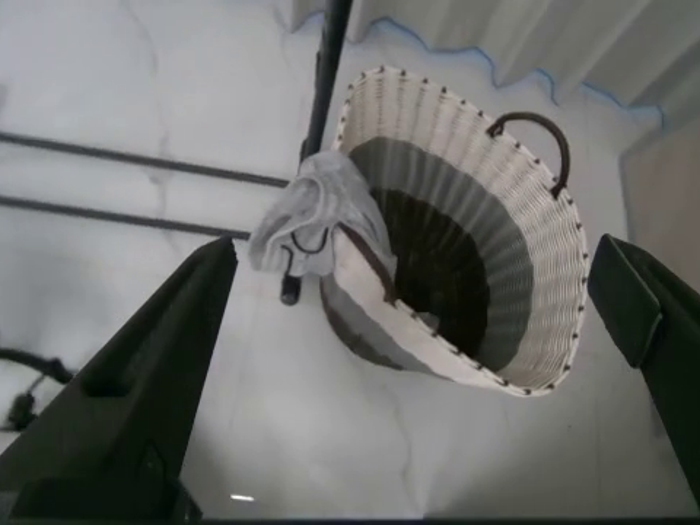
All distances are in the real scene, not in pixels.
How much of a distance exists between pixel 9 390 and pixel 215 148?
63.7 centimetres

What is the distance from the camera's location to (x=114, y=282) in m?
0.993

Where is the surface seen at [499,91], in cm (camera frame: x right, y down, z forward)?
(43.4, -49.8, 134.2)

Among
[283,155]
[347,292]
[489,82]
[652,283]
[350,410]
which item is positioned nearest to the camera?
[652,283]

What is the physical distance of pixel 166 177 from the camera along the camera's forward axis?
3.557ft

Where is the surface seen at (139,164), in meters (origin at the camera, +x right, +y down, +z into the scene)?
(-0.471, -0.221, 1.080)

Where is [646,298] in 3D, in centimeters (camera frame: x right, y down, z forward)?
(10.2, 1.2, 15.5)

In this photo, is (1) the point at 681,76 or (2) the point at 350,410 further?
(1) the point at 681,76

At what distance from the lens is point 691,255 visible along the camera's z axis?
108.2cm

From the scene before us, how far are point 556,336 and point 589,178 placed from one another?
81.8 cm

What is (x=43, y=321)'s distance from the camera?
945mm

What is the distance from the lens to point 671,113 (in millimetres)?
1385

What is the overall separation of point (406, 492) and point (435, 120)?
0.730 m

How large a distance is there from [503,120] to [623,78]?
903 millimetres

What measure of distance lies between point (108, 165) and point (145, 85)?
0.230 meters

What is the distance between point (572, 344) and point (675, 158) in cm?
86.9

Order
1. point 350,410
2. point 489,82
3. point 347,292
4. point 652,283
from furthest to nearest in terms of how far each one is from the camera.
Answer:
1. point 489,82
2. point 350,410
3. point 347,292
4. point 652,283

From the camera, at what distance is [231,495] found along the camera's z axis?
2.972 feet

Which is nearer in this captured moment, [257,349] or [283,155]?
[257,349]

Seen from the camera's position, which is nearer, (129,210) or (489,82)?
(129,210)

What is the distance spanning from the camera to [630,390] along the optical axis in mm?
1109

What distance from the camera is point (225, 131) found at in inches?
45.27

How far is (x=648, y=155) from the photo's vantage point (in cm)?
127.0
